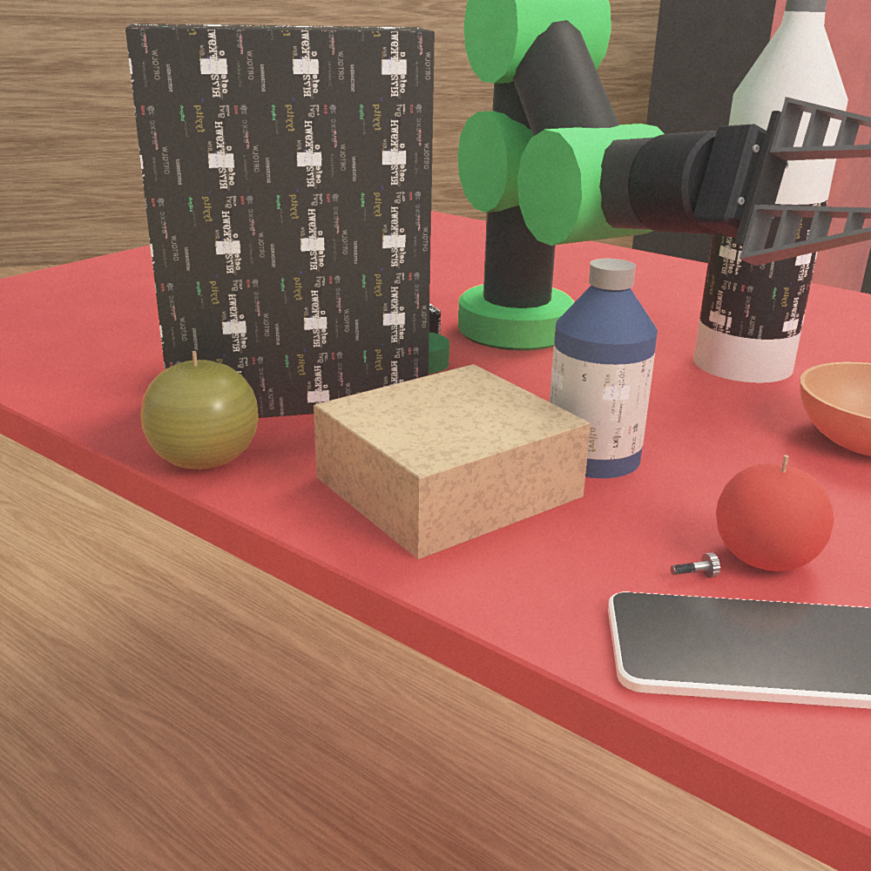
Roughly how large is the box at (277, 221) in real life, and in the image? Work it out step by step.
Physical size ~ 28.1 cm
Endpoints: (275, 416), (280, 25)
Size in the image = sqrt((280 - 275)**2 + (416 - 25)**2) = 391 px
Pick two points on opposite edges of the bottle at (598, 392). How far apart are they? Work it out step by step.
Physical size ~ 15.0 cm
Endpoints: (588, 476), (615, 258)
Size in the image = sqrt((615 - 588)**2 + (476 - 258)**2) = 220 px
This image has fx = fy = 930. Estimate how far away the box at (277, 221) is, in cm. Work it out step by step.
Depth = focal length * physical size / size in the image = 930 * 28.1 / 391 = 66.8 cm
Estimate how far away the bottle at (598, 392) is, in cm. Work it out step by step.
Depth = focal length * physical size / size in the image = 930 * 15.0 / 220 = 63.4 cm
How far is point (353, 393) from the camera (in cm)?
73.6
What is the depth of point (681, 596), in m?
0.51
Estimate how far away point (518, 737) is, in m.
1.31
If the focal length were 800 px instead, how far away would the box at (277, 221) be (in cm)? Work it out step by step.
Depth = focal length * physical size / size in the image = 800 * 28.1 / 391 = 57.5 cm
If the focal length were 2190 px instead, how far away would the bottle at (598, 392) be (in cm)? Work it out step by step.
Depth = focal length * physical size / size in the image = 2190 * 15.0 / 220 = 149.3 cm
